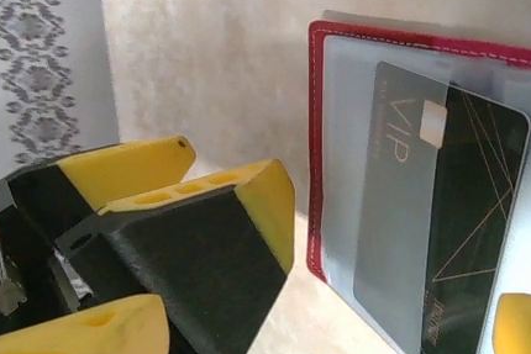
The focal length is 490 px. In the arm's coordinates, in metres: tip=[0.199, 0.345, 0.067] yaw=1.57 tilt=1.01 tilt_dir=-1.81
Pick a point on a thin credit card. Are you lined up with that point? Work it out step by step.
Thin credit card: at (446, 147)
Where the gripper would land if lowered straight down: (489, 253)
Offset right in the picture ≈ -0.016 m
Offset up in the picture ≈ 0.023 m
Picture right, in the arm's axes = (cos(yaw), sin(yaw)) = (cos(1.57), sin(1.57)) = (0.001, 1.000)
Picture up, in the arm's axes = (-sin(yaw), cos(yaw)) = (-1.000, 0.001)
Move = offset right * picture right + offset up * picture up = -0.016 * (0.001, 1.000) + 0.023 * (-1.000, 0.001) = (-0.023, -0.016) m
Goal = tip + move = (0.199, 0.345) + (-0.023, -0.016) = (0.176, 0.329) m
Distance to move = sqrt((-0.023)^2 + (-0.016)^2) = 0.028 m
Lined up (within 0.02 m)? 0.028 >= 0.02, so no
